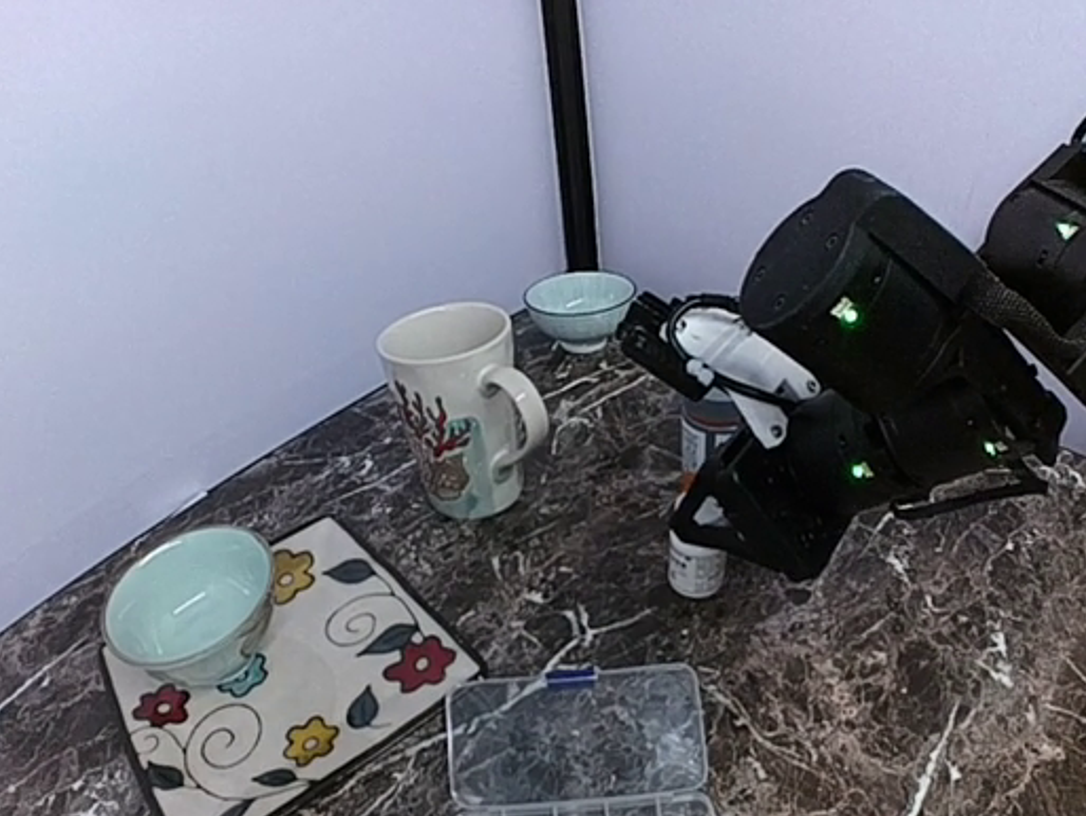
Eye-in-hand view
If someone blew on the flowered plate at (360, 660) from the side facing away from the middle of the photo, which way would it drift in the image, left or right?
Right.

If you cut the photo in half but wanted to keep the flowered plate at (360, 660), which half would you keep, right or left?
Left.

